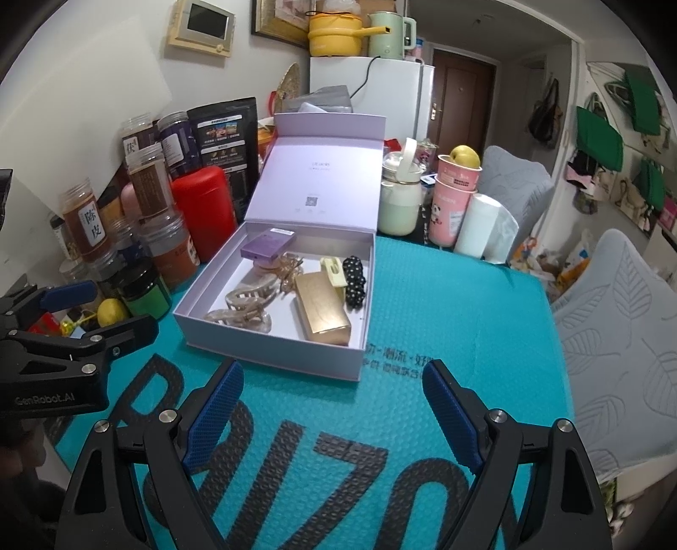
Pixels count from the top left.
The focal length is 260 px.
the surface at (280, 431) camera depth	22.6 cm
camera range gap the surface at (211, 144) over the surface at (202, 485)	22.3 cm
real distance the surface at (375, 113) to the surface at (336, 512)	116.8 cm
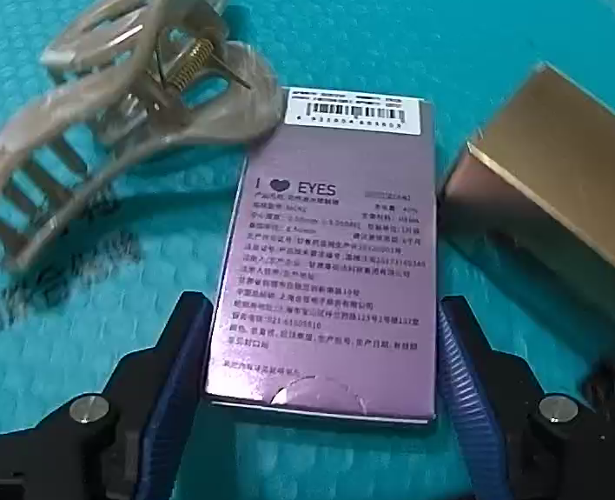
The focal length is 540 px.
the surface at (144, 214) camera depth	14.3 cm
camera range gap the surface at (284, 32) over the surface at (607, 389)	4.8 cm
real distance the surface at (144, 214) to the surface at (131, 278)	1.9 cm
